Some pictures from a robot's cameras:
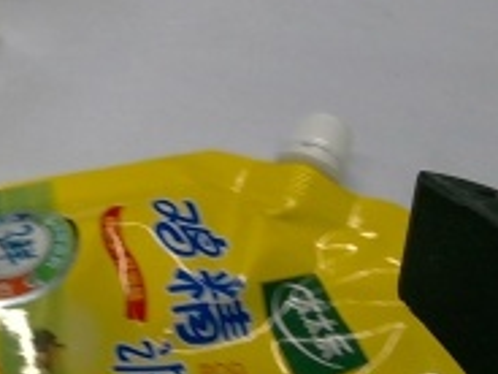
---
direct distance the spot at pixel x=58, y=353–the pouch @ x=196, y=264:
4.6 cm
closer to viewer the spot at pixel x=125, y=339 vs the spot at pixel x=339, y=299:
The spot at pixel x=125, y=339
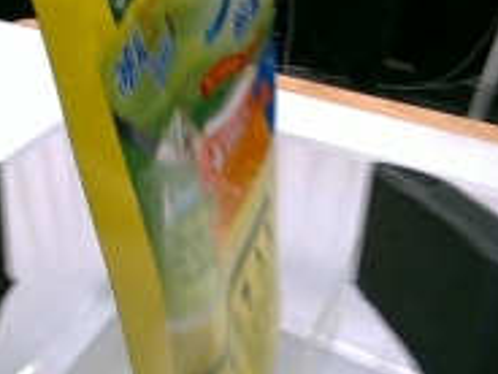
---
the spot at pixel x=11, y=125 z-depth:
39.1 cm
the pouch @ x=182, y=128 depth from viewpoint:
12.3 cm
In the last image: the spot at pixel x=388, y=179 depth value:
10.1 cm
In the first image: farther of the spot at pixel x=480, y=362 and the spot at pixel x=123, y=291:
The spot at pixel x=123, y=291
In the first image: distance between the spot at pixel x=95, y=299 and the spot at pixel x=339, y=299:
6.7 cm
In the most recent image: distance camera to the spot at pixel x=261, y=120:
16.1 cm
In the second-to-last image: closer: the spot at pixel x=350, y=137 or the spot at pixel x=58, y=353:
The spot at pixel x=58, y=353
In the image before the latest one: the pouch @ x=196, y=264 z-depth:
16.7 cm
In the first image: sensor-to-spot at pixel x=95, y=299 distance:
15.2 cm
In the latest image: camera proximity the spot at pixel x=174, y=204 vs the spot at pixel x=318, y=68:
The spot at pixel x=174, y=204
